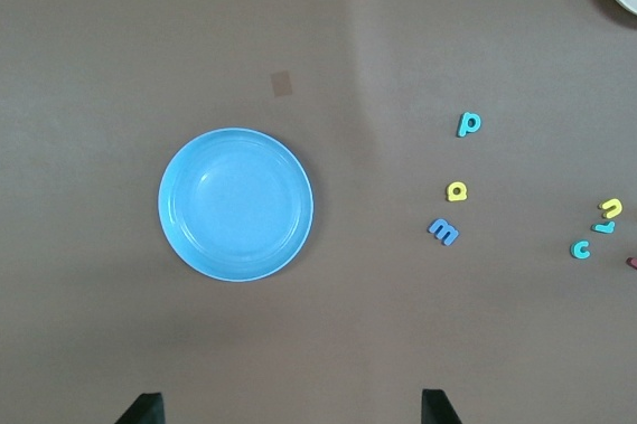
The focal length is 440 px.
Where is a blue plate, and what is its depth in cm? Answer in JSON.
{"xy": [235, 203], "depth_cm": 57.5}
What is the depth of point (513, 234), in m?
0.59
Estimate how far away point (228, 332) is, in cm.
60.7
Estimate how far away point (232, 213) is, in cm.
57.6
